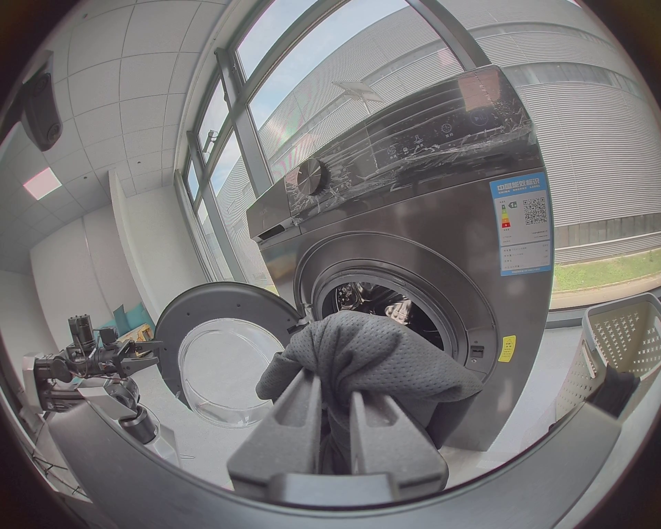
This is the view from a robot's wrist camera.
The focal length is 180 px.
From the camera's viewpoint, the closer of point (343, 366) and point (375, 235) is point (343, 366).
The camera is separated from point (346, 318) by 3.1 inches.
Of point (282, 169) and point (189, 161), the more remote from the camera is point (189, 161).
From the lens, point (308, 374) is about 2.9 inches away.
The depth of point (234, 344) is 14.5 inches.
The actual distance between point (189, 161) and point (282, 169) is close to 112.2 inches.
